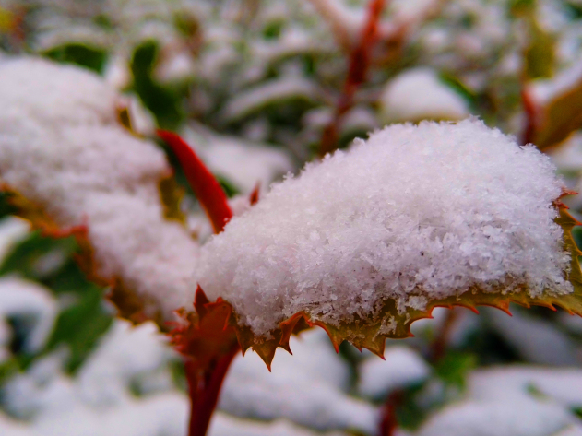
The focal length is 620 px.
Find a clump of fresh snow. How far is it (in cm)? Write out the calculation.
Position in the image: (394, 229)
Opposite edges: (195, 272), (561, 190)
Size in the image = √((561 − 195)² + (272 − 190)²) = 375 px
Physical size ≈ 3.6 cm
Distance = focal length × physical size ÷ size in the image = 620 × 3.6 ÷ 375 = 6.0 cm
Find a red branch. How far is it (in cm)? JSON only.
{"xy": [356, 68], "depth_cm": 16.6}
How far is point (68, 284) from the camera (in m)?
0.156
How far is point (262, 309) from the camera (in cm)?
6.3
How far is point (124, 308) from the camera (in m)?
0.076
